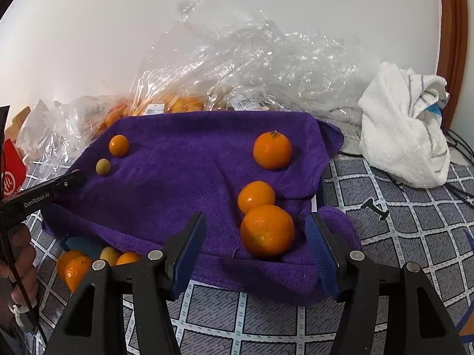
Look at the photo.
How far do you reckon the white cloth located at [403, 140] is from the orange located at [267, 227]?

roughly 165 millimetres

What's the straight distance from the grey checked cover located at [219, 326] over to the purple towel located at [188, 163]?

I'd say 188 millimetres.

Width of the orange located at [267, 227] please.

Just about 39 millimetres.

